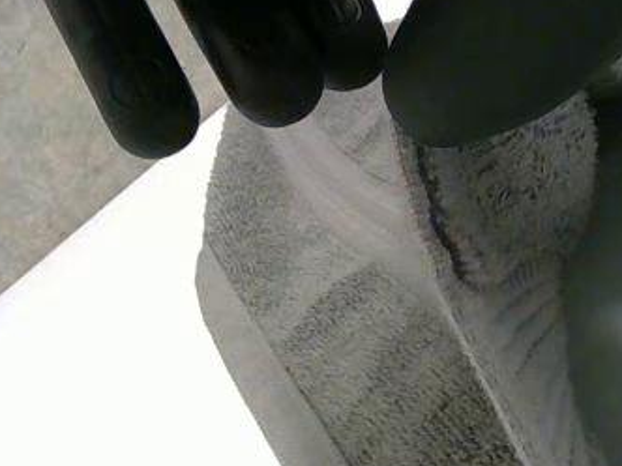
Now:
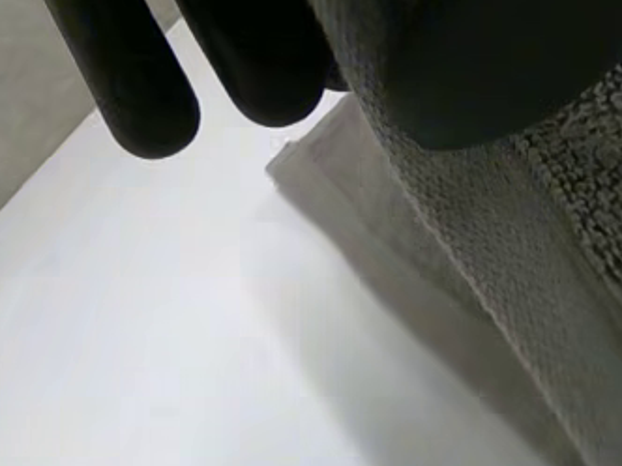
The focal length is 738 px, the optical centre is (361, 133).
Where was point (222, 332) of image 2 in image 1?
out of view
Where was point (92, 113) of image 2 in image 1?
[54, 250]
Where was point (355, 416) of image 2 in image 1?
out of view
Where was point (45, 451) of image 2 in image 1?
out of view
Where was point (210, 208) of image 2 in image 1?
[92, 390]
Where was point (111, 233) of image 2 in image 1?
[11, 395]
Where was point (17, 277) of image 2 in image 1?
out of view
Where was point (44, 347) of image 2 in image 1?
out of view
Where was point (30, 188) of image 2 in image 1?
out of view
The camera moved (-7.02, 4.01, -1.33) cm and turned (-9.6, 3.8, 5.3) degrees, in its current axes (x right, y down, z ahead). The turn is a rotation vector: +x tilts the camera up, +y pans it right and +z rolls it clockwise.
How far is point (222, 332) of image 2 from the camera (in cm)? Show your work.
In image 1: out of view, so can't triangulate
Estimated depth ~ 30.8 cm
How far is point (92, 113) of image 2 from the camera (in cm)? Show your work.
In image 1: (54, 250)
Lens distortion: small
With the camera's turn undone = (54, 250) rotated by (9.6, -3.8, -5.3) degrees = (7, 158)
Shift in x = 7 - 92 = -85 px
Pixels from centre = 7 - 361 = -354 px
Depth = (focal length * move right - pixels from centre * move ahead) / shift = (738 * (-7.02) - (-354) * (-1.33)) / (-85) = (-5180.76 - 470.82) / (-85) = -5651.58 / (-85) = 66.5 cm
